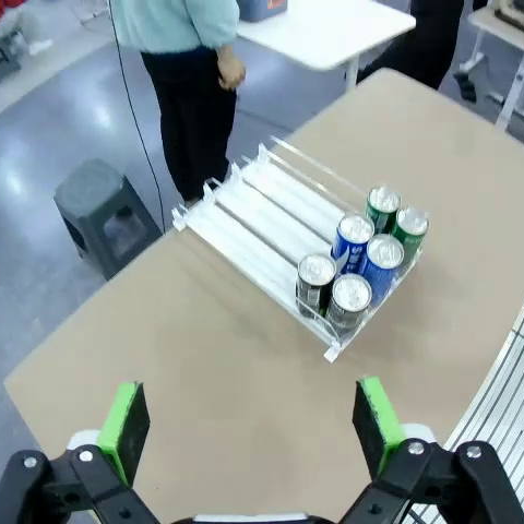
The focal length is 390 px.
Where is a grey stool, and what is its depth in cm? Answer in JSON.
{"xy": [95, 193], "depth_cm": 142.7}
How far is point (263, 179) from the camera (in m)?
0.76
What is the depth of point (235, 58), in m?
1.07
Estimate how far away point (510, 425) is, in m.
0.61
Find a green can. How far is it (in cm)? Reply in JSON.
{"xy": [382, 201], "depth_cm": 54.9}
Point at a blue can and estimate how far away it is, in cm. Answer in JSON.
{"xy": [355, 228], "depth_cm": 52.8}
